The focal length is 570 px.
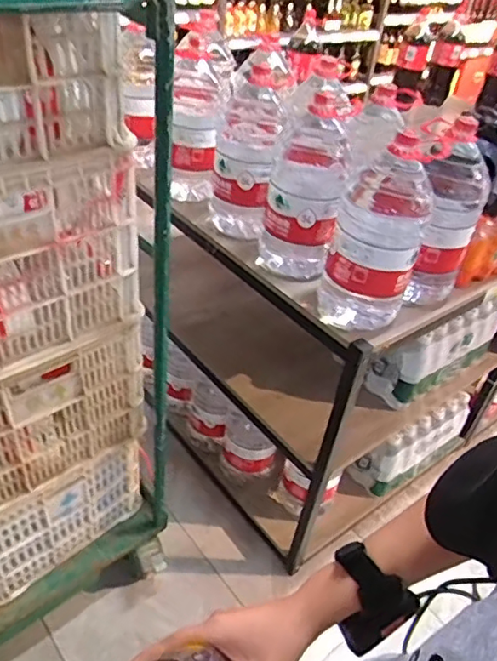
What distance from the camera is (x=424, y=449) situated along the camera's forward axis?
1.62 meters

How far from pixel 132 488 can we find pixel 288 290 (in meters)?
0.66

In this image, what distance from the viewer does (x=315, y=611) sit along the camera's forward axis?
0.45 metres

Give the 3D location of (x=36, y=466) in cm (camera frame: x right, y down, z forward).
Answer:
(-39.9, 25.6, 107.6)

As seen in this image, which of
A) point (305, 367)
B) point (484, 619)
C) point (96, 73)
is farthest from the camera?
point (305, 367)

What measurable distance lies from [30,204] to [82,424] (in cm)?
42.7

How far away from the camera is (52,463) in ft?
3.62

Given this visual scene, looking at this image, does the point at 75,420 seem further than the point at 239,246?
No

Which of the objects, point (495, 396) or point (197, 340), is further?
point (495, 396)

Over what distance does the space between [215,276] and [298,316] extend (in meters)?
0.86

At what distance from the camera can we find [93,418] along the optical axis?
1109mm

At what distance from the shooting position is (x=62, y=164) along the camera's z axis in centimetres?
77.0

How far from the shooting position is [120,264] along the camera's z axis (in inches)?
37.22

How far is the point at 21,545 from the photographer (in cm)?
118.7

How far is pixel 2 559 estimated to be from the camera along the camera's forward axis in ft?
3.82

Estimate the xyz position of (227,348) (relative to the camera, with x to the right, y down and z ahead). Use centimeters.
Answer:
(-5.8, 5.0, 159.1)

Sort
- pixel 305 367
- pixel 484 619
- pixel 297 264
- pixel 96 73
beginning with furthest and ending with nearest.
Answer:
pixel 305 367 > pixel 297 264 > pixel 96 73 > pixel 484 619

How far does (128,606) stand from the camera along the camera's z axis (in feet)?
4.77

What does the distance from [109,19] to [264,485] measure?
4.262 ft

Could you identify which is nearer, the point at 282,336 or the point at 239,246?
the point at 239,246

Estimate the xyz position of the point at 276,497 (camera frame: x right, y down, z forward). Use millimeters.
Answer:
(81, 485, 1656)

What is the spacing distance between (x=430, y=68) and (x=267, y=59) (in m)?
0.93

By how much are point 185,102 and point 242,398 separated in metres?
0.71
